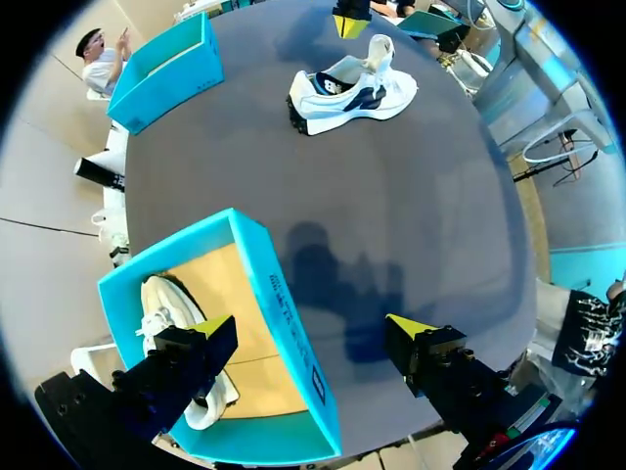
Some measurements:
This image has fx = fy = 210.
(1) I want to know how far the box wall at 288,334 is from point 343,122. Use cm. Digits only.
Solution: 36.9
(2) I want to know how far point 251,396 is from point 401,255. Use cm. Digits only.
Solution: 39.6
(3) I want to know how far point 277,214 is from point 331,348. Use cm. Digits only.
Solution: 24.8
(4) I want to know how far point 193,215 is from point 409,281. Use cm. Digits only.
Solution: 41.5
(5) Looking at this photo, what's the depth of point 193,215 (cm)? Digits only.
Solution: 34.6
